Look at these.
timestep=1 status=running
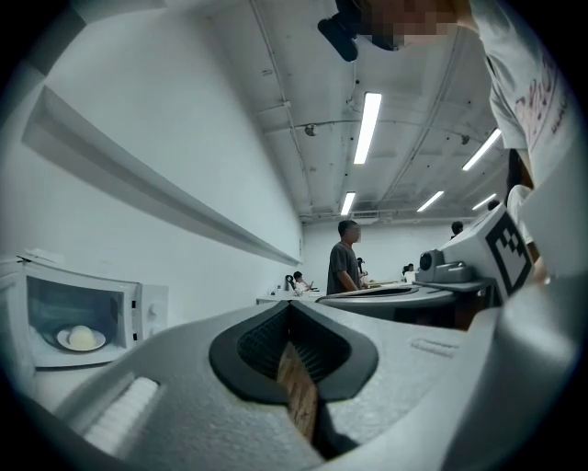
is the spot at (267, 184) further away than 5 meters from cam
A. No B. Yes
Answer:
A. No
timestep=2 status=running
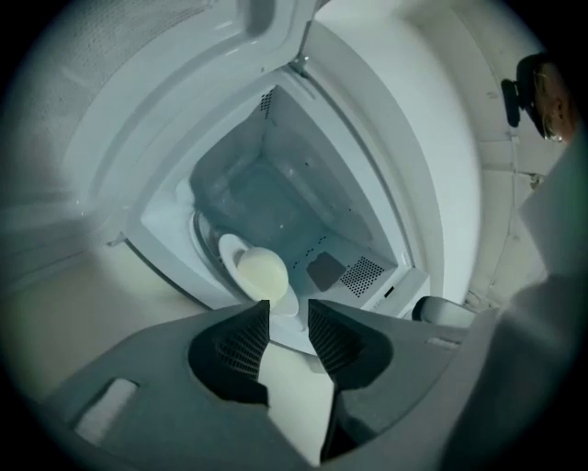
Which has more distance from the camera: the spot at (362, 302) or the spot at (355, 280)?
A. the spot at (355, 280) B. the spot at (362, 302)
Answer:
A. the spot at (355, 280)
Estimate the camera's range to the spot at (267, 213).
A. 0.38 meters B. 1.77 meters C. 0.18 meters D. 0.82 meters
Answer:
A. 0.38 meters
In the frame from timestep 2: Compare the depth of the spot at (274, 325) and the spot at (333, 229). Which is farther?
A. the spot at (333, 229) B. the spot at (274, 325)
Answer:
A. the spot at (333, 229)
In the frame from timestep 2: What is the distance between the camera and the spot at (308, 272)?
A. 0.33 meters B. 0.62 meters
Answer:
A. 0.33 meters
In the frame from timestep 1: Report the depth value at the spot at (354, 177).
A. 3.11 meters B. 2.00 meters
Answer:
A. 3.11 meters
